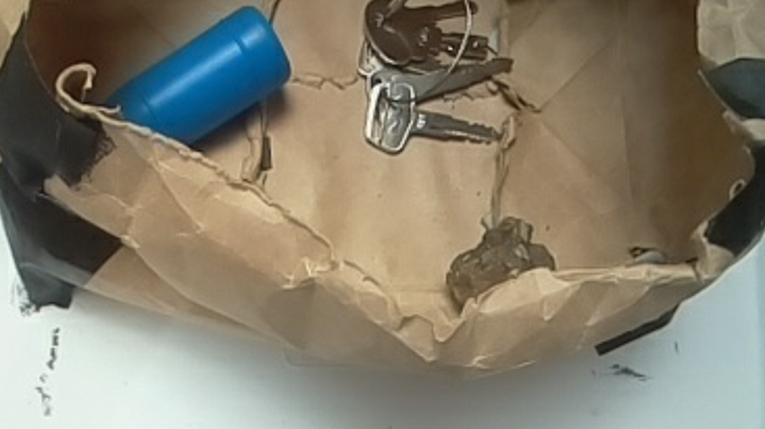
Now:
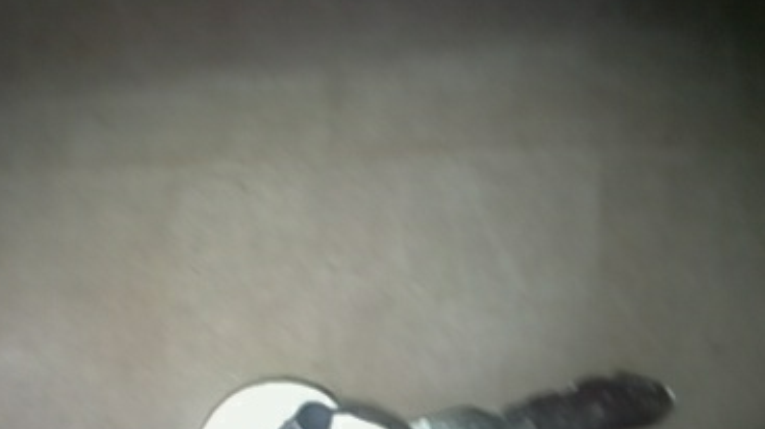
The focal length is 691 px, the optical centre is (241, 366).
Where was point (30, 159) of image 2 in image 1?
out of view
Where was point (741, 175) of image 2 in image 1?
out of view
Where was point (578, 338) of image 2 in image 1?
out of view
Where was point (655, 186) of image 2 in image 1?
out of view
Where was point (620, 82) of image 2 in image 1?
out of view
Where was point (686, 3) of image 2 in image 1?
out of view
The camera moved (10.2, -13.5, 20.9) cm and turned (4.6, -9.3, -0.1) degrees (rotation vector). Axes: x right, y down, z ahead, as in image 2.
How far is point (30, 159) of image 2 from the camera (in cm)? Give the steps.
Match in image 1: out of view, so can't triangulate
Depth by eye ~ 8.5 cm
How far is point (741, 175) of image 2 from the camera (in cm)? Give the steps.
Match in image 1: out of view, so can't triangulate
Depth by eye ~ 7.0 cm
